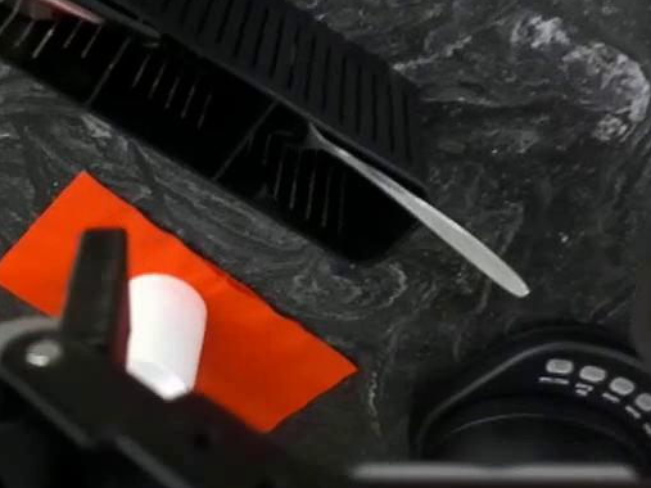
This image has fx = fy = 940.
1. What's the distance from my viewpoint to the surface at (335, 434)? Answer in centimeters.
74.7 centimeters.
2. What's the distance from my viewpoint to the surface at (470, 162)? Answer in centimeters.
57.2 centimeters.
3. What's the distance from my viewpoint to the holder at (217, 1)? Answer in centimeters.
46.8 centimeters.
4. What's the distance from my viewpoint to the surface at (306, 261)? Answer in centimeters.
64.2 centimeters.
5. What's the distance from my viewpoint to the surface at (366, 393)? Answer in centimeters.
71.3 centimeters.
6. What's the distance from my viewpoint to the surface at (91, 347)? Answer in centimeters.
11.9 centimeters.
